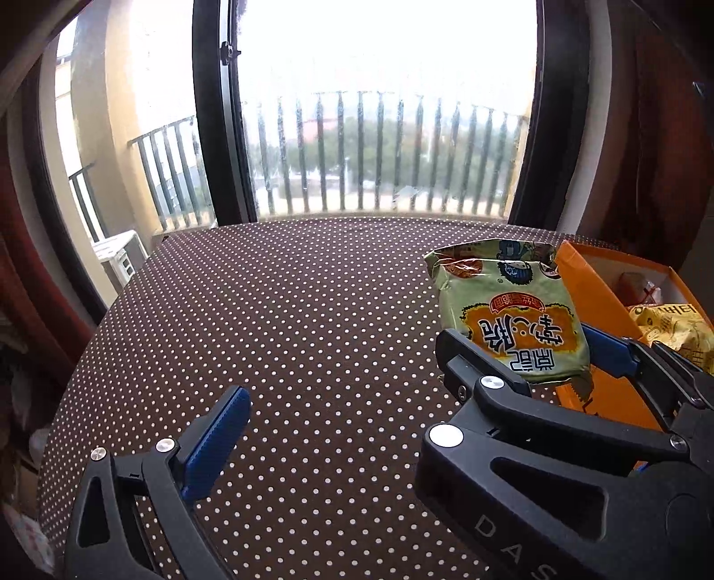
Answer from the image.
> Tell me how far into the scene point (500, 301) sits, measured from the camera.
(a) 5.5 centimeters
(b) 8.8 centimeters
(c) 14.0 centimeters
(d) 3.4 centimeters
c
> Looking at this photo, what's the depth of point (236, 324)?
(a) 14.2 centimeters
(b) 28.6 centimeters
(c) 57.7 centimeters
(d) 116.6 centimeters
b
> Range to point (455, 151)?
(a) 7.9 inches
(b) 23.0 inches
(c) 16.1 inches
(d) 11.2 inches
b
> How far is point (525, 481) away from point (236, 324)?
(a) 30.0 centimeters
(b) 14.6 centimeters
a
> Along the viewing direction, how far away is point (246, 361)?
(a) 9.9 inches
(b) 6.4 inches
a
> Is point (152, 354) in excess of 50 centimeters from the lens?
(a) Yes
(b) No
b
